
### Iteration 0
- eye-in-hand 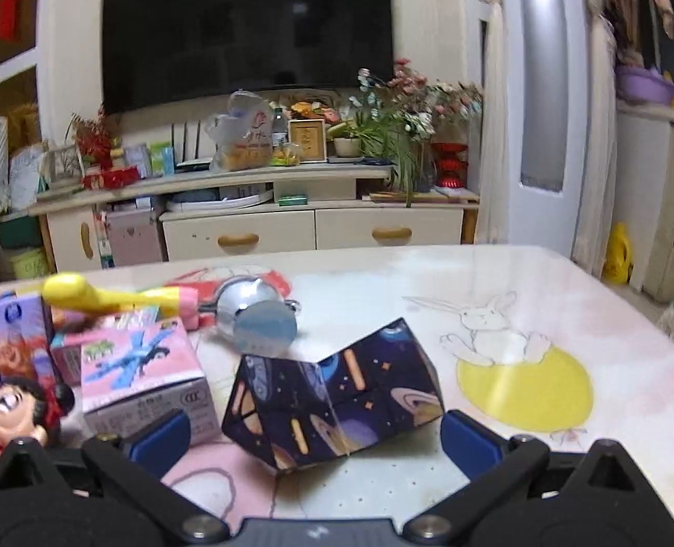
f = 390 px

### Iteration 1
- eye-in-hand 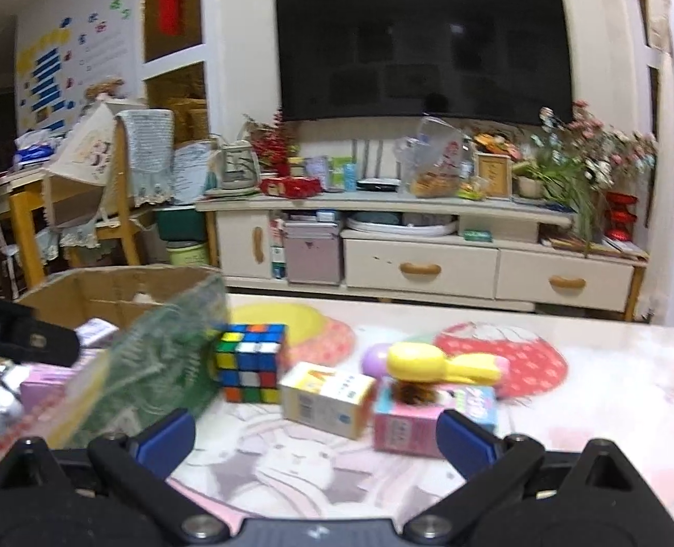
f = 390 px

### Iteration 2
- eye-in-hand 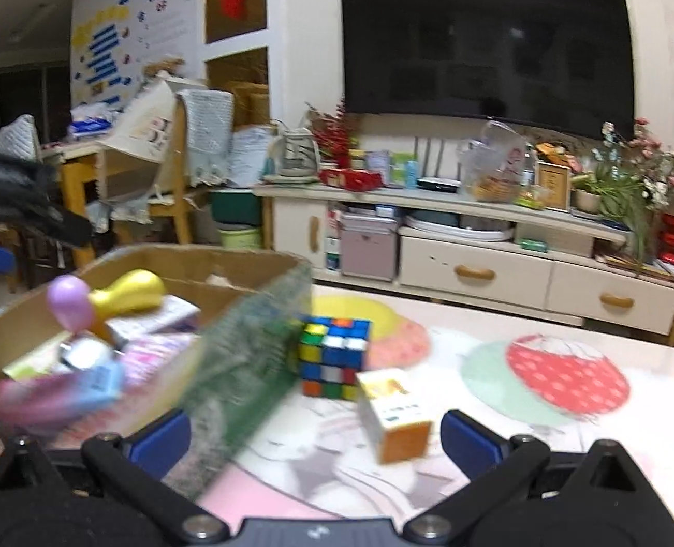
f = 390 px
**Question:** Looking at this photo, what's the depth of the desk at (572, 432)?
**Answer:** 9.7 inches

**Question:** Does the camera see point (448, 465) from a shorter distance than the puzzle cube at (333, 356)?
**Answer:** Yep

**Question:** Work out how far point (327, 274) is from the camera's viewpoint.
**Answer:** 57.6 inches

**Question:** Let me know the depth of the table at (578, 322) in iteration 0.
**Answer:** 11.9 inches

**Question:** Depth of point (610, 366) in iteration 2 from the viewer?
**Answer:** 12.9 inches

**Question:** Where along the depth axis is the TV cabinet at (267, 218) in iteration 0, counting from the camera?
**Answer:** 49.6 inches

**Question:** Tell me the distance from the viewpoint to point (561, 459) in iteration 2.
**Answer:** 2.9 inches

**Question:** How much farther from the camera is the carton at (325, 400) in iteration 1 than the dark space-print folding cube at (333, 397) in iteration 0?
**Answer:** 2.5 inches

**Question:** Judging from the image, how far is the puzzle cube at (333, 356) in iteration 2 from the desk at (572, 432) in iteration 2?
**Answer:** 8.1 inches

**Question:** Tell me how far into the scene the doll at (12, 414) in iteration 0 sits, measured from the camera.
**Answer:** 5.4 inches

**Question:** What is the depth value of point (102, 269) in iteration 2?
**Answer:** 12.8 inches

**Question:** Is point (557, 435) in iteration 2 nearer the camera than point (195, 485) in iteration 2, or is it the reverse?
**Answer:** Point (195, 485) in iteration 2

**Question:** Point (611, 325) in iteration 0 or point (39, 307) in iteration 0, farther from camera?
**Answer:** Point (611, 325) in iteration 0

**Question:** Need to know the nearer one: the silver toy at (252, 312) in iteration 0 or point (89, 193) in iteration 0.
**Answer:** The silver toy at (252, 312) in iteration 0

